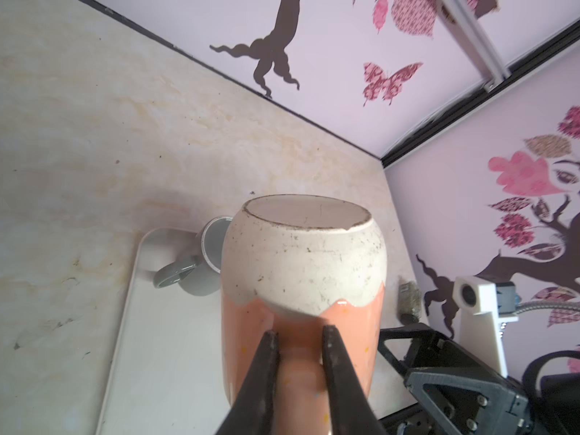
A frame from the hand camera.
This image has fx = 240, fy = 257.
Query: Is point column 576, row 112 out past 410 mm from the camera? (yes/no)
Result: yes
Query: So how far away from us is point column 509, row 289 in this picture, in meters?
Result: 0.240 m
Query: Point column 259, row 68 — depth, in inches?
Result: 25.0 in
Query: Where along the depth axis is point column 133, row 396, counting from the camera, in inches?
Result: 11.7 in
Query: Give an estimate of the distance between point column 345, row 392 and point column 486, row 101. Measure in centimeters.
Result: 97.4 cm
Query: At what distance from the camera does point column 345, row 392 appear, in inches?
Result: 2.7 in
